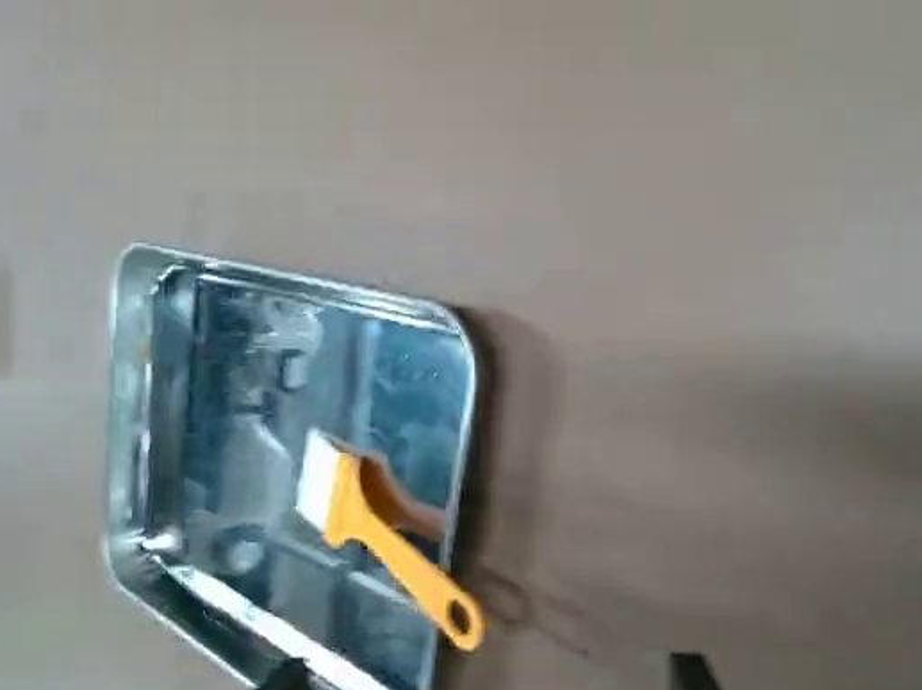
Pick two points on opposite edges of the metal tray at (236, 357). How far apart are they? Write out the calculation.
Actual size ≈ 20.6 cm
Edges: (242, 677), (305, 278)
Size in the image = √((305 - 242)² + (677 - 278)²) = 404 px
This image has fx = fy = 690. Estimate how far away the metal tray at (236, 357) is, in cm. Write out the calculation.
Depth = focal length × actual size / size in the image = 690 × 20.6 / 404 = 35.2 cm
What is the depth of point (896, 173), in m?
0.192
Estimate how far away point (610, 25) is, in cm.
23.7
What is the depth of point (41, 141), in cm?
47.3
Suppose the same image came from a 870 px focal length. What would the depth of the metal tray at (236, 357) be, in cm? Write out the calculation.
Depth = focal length × actual size / size in the image = 870 × 20.6 / 404 = 44.4 cm
